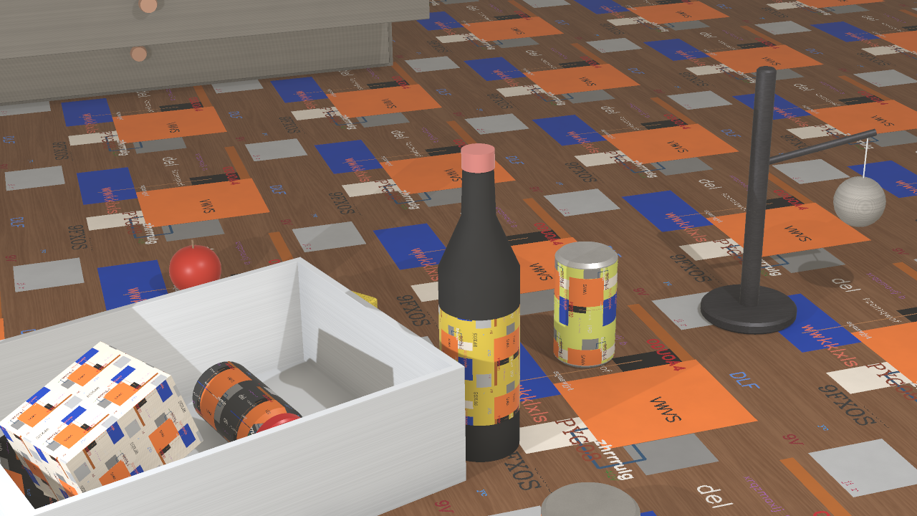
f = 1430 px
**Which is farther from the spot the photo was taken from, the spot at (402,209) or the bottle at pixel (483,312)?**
spot at (402,209)

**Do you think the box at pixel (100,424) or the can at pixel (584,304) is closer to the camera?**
box

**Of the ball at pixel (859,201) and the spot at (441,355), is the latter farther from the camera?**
no

